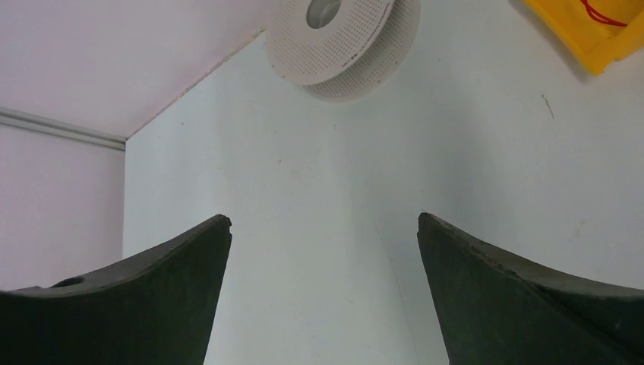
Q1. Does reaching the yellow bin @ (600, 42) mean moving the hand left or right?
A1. The yellow bin @ (600, 42)? right.

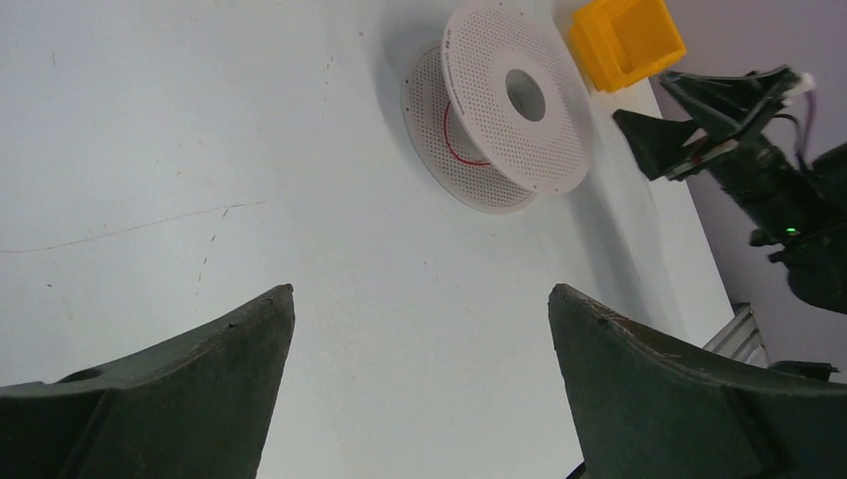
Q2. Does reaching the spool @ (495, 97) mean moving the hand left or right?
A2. The spool @ (495, 97)? right.

